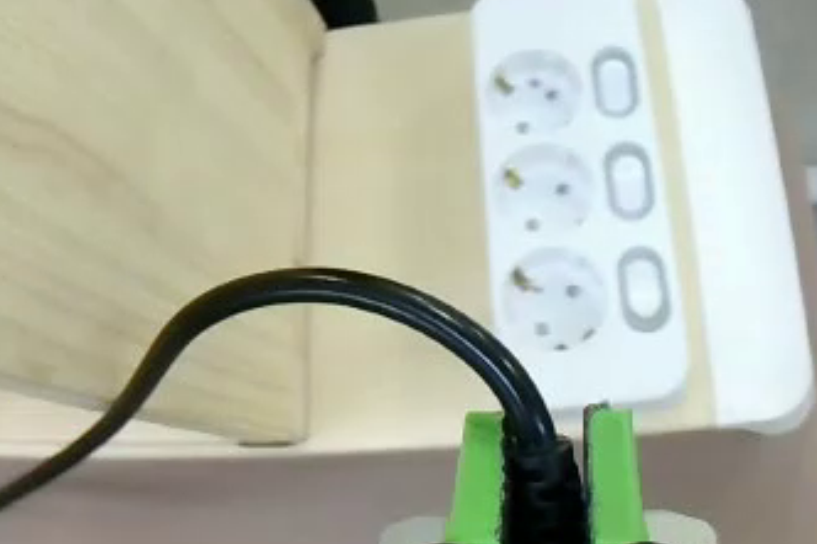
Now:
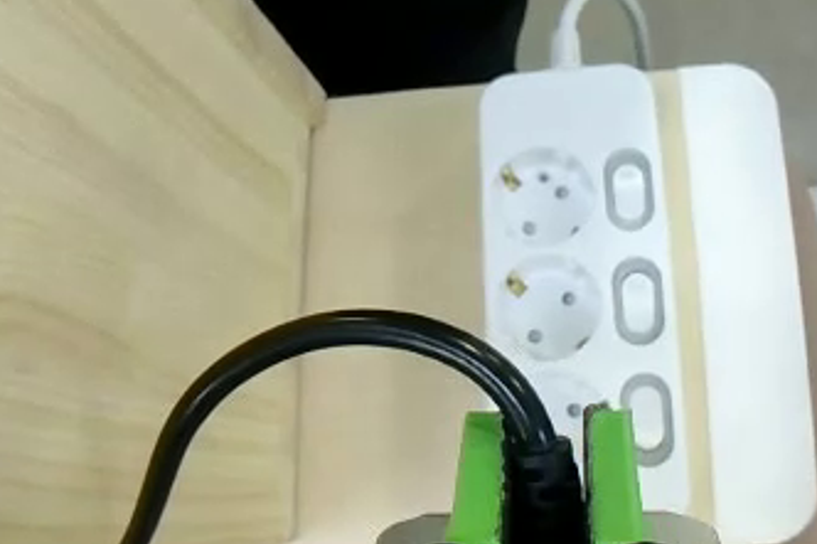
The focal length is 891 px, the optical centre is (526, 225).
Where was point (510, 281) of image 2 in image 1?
[507, 174]
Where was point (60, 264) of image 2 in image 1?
[90, 110]
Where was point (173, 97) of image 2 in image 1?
out of view
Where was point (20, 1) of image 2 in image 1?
out of view
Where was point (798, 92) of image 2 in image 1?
[778, 76]
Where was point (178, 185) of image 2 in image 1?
[194, 72]
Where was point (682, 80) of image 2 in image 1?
out of view
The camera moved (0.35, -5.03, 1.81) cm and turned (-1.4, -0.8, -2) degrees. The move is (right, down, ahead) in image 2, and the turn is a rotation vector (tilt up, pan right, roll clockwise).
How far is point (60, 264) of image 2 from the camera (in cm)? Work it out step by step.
Match in image 1: (90, 110)
Lens distortion: too large to triangulate
Estimated depth ≈ 20.3 cm
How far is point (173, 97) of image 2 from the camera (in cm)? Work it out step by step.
Match in image 1: out of view, so can't triangulate
Estimated depth ≈ 26.7 cm
